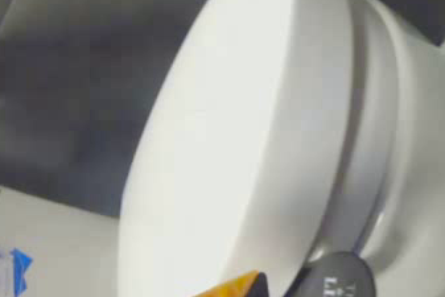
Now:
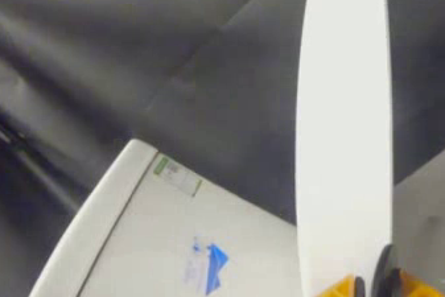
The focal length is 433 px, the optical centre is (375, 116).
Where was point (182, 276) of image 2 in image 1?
out of view
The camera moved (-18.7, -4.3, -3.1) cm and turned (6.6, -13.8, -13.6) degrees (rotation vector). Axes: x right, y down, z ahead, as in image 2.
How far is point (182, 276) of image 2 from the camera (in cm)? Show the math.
In image 1: out of view, so can't triangulate
Depth by eye ≈ 41.2 cm
